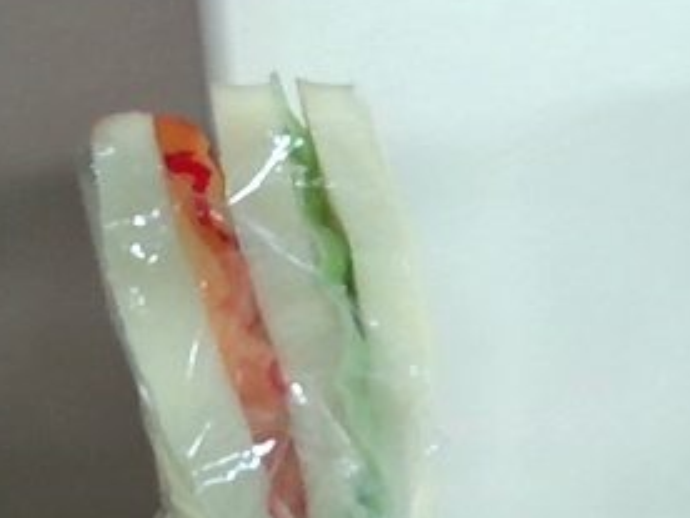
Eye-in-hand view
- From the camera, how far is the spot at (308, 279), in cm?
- 16.1 cm.
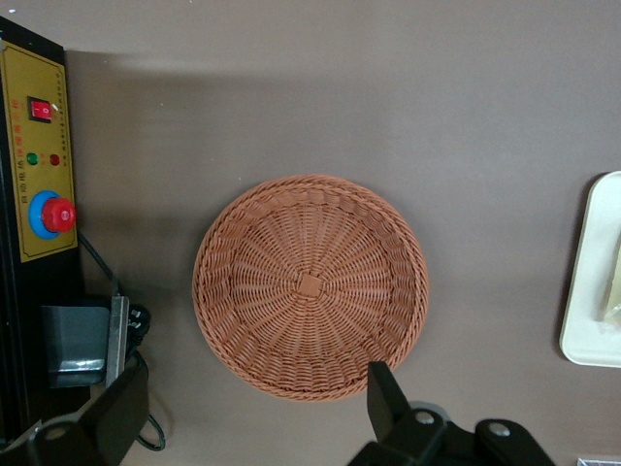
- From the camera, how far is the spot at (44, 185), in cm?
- 43.7 cm.
